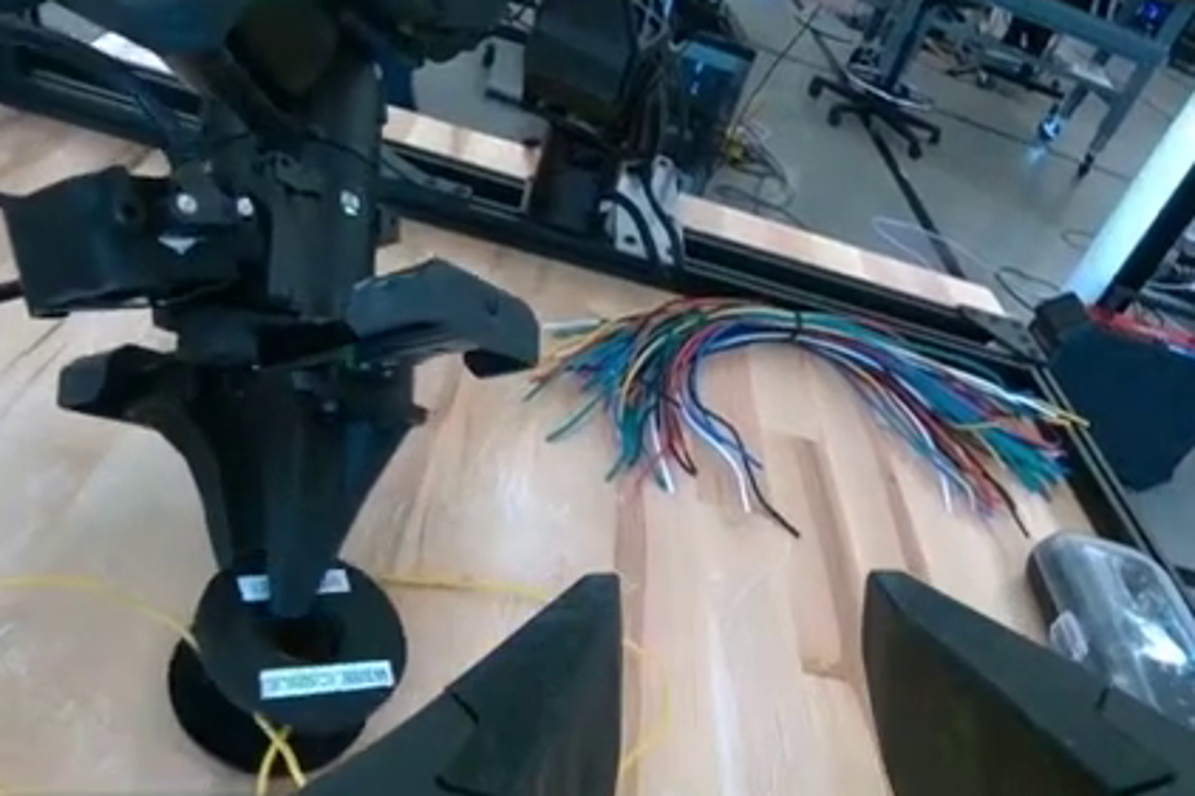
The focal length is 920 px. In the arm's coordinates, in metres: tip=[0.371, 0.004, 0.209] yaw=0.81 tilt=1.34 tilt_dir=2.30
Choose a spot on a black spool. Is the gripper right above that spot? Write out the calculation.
Black spool: pixel (287, 678)
Spot straight below the gripper: below the image
Error right in the image ≈ -0.074 m
Error up in the image ≈ 0.109 m
Image right, in the arm's axes = (cos(yaw), sin(yaw)) = (cos(0.81), sin(0.81)) = (0.689, 0.724)
Image up, in the arm's axes = (-sin(yaw), cos(yaw)) = (-0.724, 0.689)
Move = error right × image right + error up × image up = -0.074 × (0.689, 0.724) + 0.109 × (-0.724, 0.689) = (-0.130, 0.022) m
Target = tip + move = (0.371, 0.004) + (-0.130, 0.022) = (0.241, 0.026) m
Distance to move = √((-0.130)² + 0.022²) = 0.132 m
Lined up (within 0.02 m)? 0.132 ≥ 0.02, so no
